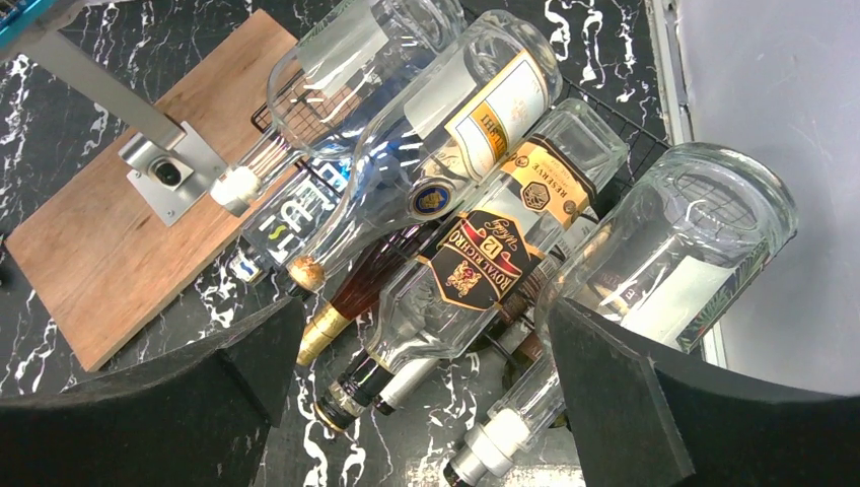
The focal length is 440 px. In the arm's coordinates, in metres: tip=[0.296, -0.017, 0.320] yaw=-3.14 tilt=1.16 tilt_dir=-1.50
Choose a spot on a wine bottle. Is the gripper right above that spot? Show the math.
Wine bottle: at (443, 296)
Spot straight below the gripper: (461, 337)
Gap right in the picture ≈ -0.010 m
Gap up in the picture ≈ 0.025 m
Picture right, in the arm's axes = (cos(yaw), sin(yaw)) = (cos(-3.14), sin(-3.14)) = (-1.000, -0.002)
Picture up, in the arm's axes = (-sin(yaw), cos(yaw)) = (0.002, -1.000)
Move = gap right · picture right + gap up · picture up = -0.010 · (-1.000, -0.002) + 0.025 · (0.002, -1.000) = (0.010, -0.025) m
New position = tip + move = (0.296, -0.017) + (0.010, -0.025) = (0.306, -0.042) m
Length of the move = √(0.010² + (-0.025)²) = 0.027 m
Lined up (within 0.02 m)? 0.027 ≥ 0.02, so no
